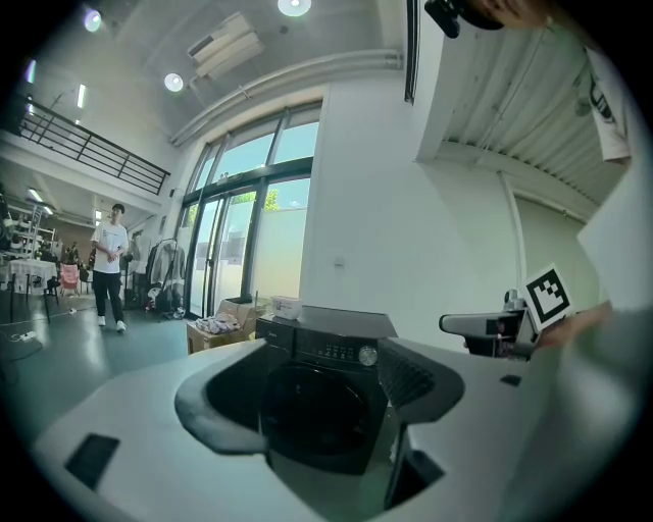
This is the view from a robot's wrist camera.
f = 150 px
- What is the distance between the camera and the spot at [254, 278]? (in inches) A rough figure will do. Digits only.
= 79
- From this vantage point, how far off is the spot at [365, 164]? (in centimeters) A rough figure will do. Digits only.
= 145
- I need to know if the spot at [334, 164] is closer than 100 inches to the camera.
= yes
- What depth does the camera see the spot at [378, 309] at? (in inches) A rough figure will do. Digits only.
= 50
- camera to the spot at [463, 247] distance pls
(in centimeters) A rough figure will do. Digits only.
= 111
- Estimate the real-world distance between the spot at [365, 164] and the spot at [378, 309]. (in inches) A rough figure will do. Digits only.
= 58
